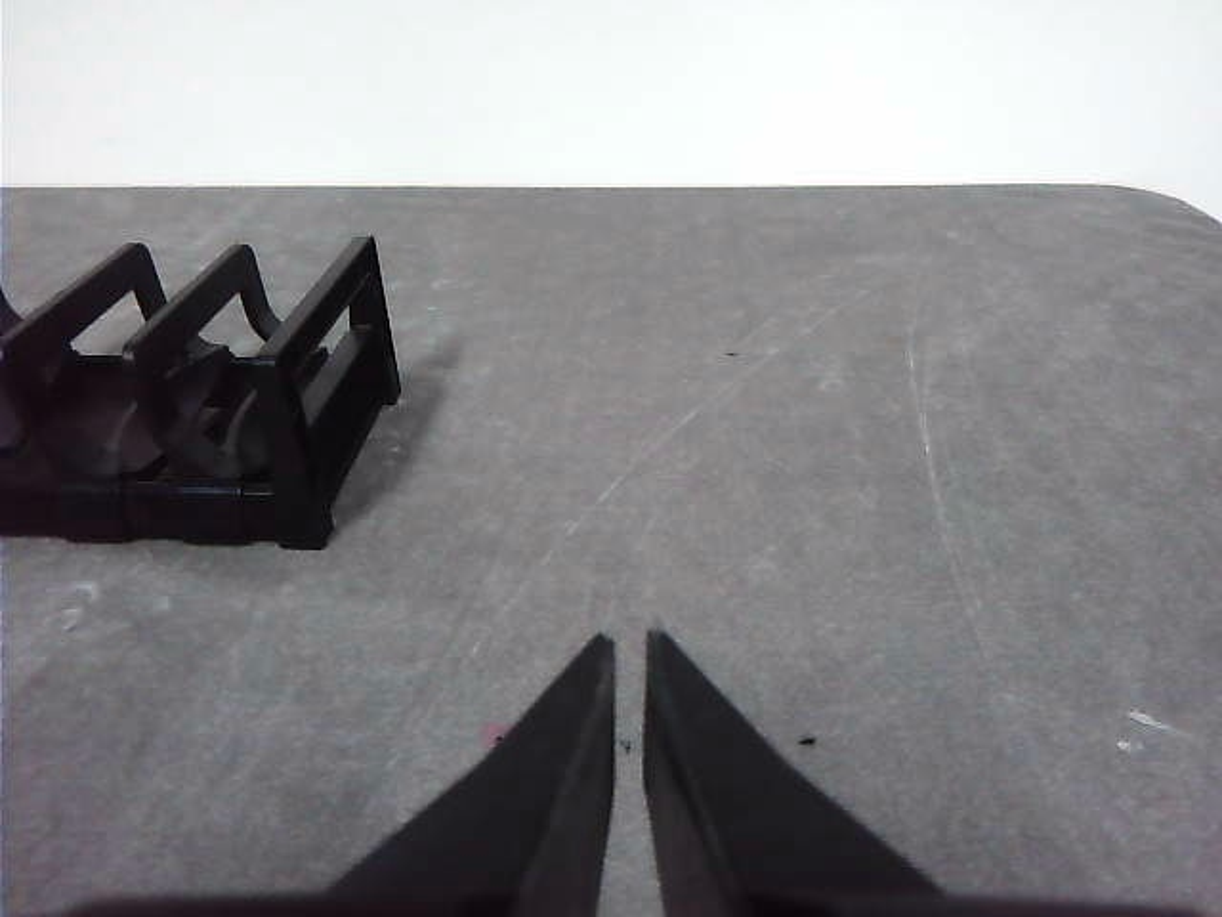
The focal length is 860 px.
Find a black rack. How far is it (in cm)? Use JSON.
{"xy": [172, 438], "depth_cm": 31.0}
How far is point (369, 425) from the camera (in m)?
0.385
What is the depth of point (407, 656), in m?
0.278
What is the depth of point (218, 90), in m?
0.656
